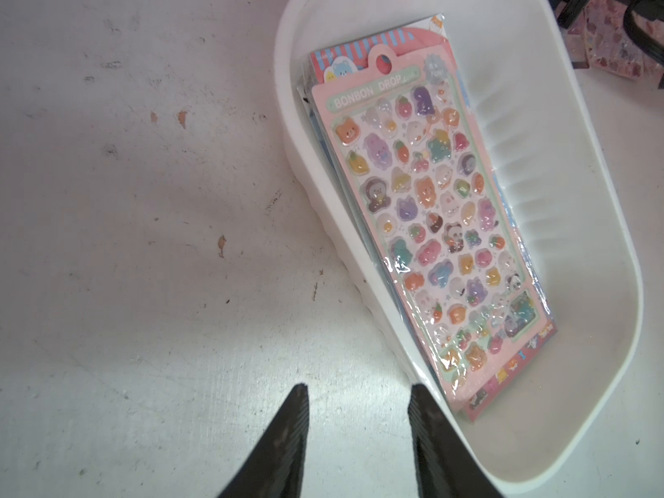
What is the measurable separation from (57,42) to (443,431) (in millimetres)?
211

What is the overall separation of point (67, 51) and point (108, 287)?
10.2 cm

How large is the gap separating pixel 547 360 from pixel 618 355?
0.038 metres

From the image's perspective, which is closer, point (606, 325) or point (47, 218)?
point (47, 218)

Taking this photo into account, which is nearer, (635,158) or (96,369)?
(96,369)

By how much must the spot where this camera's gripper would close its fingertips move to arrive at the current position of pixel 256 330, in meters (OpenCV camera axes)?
(-0.050, -0.008, 0.062)

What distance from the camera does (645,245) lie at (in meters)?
0.267

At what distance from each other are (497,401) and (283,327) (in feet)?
0.486

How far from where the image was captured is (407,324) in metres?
0.164

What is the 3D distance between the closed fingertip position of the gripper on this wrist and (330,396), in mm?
82

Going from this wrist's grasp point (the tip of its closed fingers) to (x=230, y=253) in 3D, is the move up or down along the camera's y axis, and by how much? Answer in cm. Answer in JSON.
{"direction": "up", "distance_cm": 4.7}

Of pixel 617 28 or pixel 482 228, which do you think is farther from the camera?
pixel 617 28

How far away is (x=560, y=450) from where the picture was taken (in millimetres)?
142

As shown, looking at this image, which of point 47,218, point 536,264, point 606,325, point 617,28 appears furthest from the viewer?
point 617,28

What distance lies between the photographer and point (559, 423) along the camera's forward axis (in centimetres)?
15.2

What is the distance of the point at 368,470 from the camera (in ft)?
0.578

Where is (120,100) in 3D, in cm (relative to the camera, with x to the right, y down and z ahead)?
(-10.0, -6.7, 14.2)

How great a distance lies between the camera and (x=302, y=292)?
16.5 cm

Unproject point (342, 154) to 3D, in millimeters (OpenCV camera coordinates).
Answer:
(7, -49, 153)

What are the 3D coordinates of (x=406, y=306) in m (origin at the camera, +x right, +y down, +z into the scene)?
(0.045, 0.032, 0.163)

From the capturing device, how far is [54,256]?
135 millimetres

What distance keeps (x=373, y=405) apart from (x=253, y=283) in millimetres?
104

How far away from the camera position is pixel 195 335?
0.492 ft

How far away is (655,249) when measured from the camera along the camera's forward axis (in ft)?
0.895

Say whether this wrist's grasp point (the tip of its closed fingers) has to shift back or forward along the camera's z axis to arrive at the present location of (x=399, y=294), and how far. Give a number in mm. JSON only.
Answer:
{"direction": "forward", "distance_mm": 67}

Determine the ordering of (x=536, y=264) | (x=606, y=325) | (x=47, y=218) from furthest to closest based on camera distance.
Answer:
(x=536, y=264) → (x=606, y=325) → (x=47, y=218)

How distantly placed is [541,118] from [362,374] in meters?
0.194
